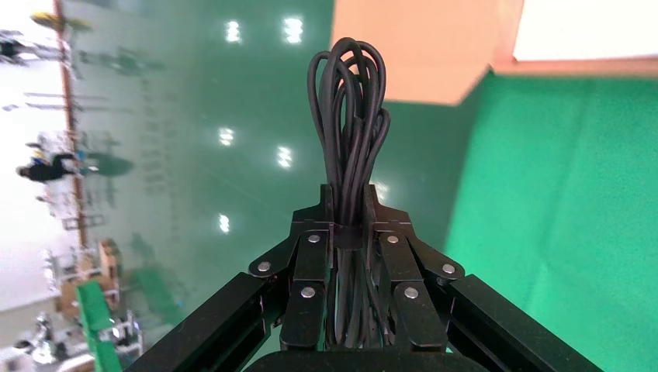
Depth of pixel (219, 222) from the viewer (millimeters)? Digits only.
930

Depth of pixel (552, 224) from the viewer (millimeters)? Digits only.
367

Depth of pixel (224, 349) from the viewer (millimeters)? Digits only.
89

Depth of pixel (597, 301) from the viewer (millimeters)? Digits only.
350

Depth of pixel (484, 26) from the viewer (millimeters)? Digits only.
359

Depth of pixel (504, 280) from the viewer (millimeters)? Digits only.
411

